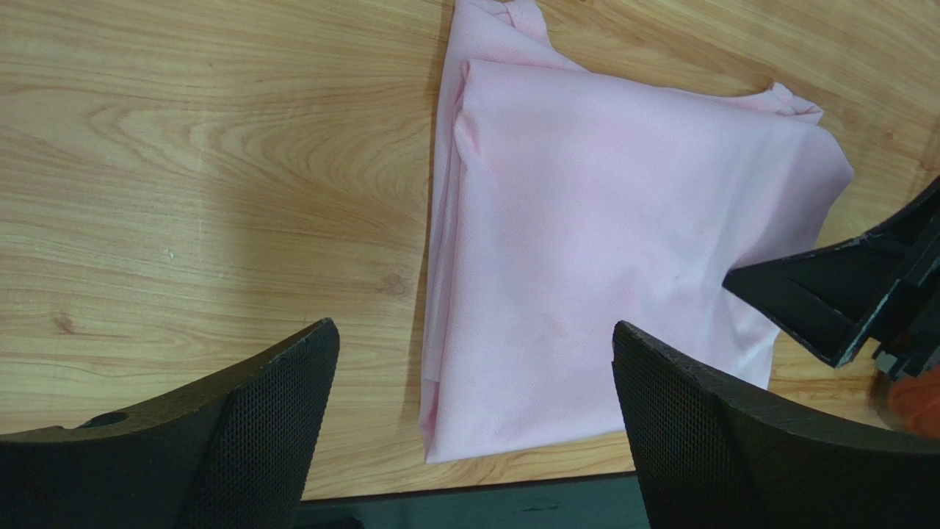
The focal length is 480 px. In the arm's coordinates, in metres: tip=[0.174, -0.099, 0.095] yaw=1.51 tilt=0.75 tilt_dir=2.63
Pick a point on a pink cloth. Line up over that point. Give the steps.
Pink cloth: pixel (625, 186)
Spot straight below the gripper: (405, 270)
Error right in the image ≈ 0.113 m
Error up in the image ≈ 0.040 m
Image right, in the arm's axes = (cos(yaw), sin(yaw)) = (cos(1.51), sin(1.51)) = (0.061, 0.998)
Image up, in the arm's axes = (-sin(yaw), cos(yaw)) = (-0.998, 0.061)
Move = error right · image right + error up · image up = 0.113 · (0.061, 0.998) + 0.040 · (-0.998, 0.061) = (-0.033, 0.115) m
New position = tip + move = (0.174, -0.099) + (-0.033, 0.115) = (0.141, 0.016) m
Distance to move = √((-0.033)² + 0.115²) = 0.120 m
Lined up to begin with (within 0.02 m)? 0.120 ≥ 0.02, so no
